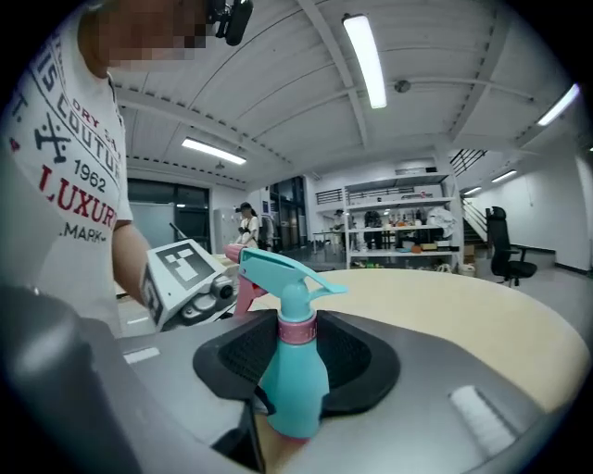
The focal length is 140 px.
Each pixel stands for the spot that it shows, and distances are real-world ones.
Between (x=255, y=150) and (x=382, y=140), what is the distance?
262.8cm

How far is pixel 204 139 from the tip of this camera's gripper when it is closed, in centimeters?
315.6

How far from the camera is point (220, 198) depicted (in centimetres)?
373.4

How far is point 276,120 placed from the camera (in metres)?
1.871

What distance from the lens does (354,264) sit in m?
2.460

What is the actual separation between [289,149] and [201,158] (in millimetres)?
2009

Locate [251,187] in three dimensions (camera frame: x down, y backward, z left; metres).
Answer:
(-1.733, -4.294, 1.468)

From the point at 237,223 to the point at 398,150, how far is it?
4281 mm

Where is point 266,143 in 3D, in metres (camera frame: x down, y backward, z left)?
(-1.963, -2.451, 0.605)

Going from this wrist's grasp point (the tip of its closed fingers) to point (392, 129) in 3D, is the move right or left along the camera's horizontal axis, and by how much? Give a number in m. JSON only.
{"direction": "right", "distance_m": 1.808}

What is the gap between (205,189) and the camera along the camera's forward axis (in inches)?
141.73

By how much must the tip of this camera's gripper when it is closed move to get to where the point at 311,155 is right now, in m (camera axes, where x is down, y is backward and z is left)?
(-2.105, -2.976, -0.378)

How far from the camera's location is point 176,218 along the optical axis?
2.961m

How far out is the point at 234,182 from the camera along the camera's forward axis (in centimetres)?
401.6

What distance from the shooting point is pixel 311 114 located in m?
1.769

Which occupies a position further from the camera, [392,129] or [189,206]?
[189,206]

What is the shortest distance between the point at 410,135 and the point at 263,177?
3.858m

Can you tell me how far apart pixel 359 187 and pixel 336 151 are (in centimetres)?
114.2

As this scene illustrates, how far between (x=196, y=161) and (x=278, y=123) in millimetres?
2125

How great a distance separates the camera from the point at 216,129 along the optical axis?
1660 millimetres

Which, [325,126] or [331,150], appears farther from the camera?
[331,150]

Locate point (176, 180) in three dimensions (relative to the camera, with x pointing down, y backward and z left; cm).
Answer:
(-151.3, -270.3, 300.0)

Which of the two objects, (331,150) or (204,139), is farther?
(331,150)

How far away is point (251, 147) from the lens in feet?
7.595
